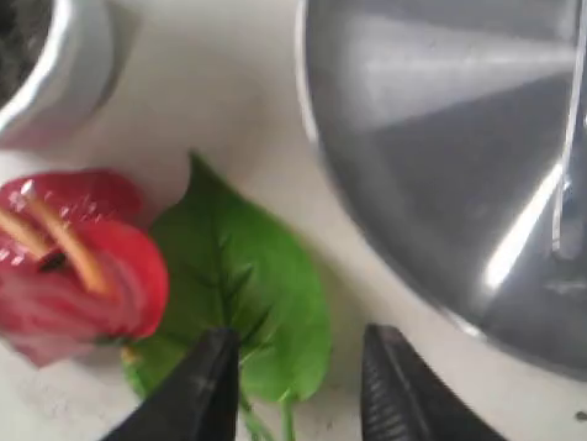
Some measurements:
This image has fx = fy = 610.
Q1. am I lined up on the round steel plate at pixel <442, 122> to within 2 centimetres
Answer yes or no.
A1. No

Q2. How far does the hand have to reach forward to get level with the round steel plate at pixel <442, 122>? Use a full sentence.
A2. Only counting the approach direction, the round steel plate at pixel <442, 122> is forward of the fingertip plane by 14.3 centimetres.

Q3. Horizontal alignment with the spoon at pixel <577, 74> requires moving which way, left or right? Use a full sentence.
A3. To bring the tool in line with the spoon at pixel <577, 74>, nudge it right.

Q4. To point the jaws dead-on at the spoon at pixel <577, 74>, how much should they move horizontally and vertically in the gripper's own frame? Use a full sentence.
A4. The sideways and vertical offset from the gripper's axis to the spoon at pixel <577, 74> is 11.1 centimetres to the right and 3.7 centimetres up.

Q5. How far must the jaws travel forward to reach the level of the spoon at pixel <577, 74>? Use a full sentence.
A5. Projected onto the approach axis, the distance from the fingertips to the spoon at pixel <577, 74> comes to 14.4 centimetres.

